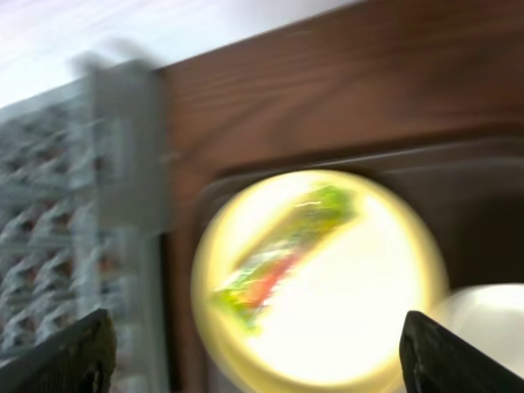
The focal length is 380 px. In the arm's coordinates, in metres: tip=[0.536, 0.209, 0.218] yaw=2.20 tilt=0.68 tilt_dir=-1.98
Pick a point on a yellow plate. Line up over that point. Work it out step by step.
Yellow plate: pixel (317, 365)
Where the gripper would land: (360, 289)
Error right in the image ≈ -0.034 m
Error up in the image ≈ -0.060 m
Image right, in the arm's axes = (cos(yaw), sin(yaw)) = (cos(2.20), sin(2.20)) = (-0.589, 0.808)
Image up, in the arm's axes = (-sin(yaw), cos(yaw)) = (-0.808, -0.589)
Move = error right · image right + error up · image up = -0.034 · (-0.589, 0.808) + (-0.060) · (-0.808, -0.589) = (0.069, 0.008) m
New position = tip + move = (0.536, 0.209) + (0.069, 0.008) = (0.605, 0.217) m
Length of the move = √(0.069² + 0.008²) = 0.069 m
Lined up already (within 0.02 m)? 0.069 ≥ 0.02, so no
